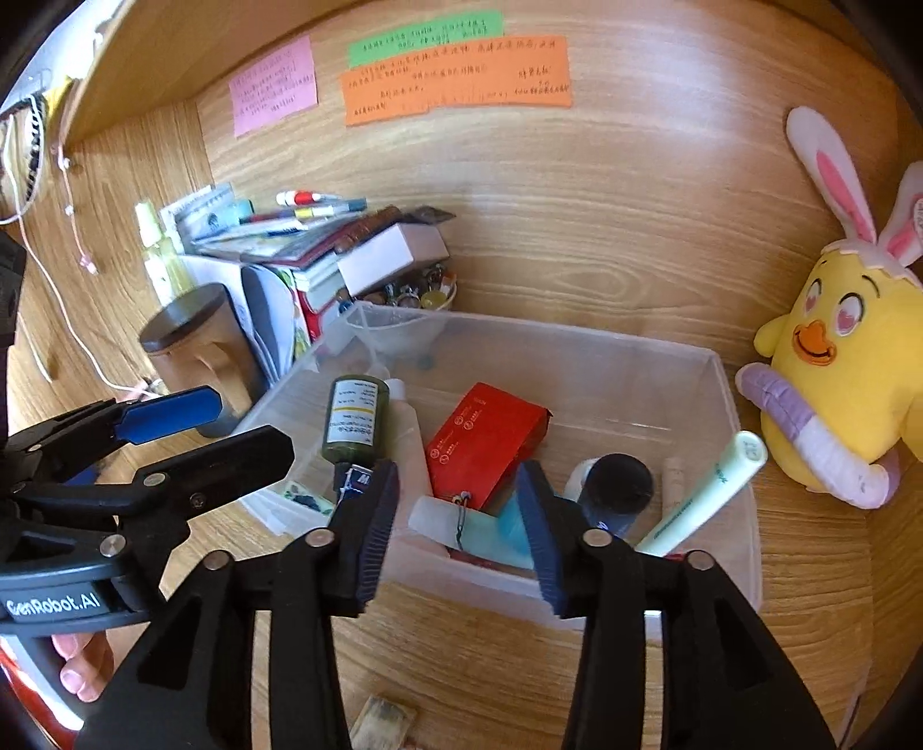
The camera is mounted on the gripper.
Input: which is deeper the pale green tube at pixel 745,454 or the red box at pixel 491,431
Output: red box
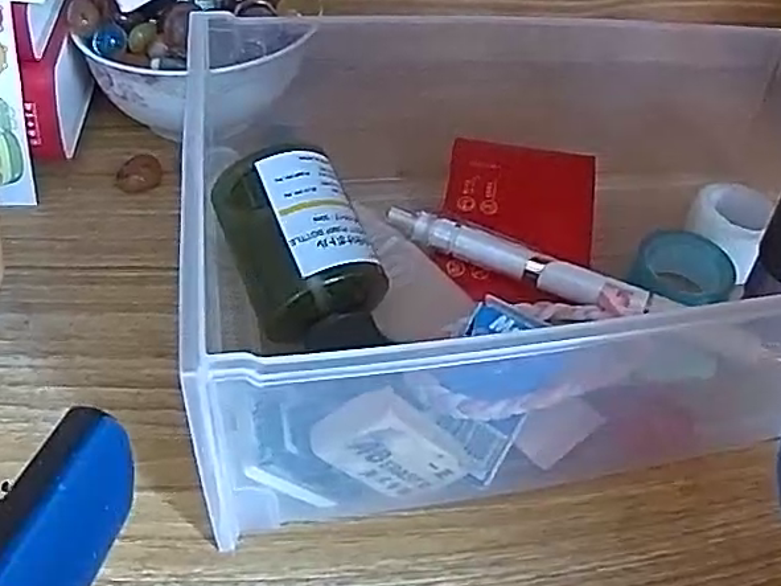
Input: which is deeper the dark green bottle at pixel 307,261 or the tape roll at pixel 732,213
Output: tape roll
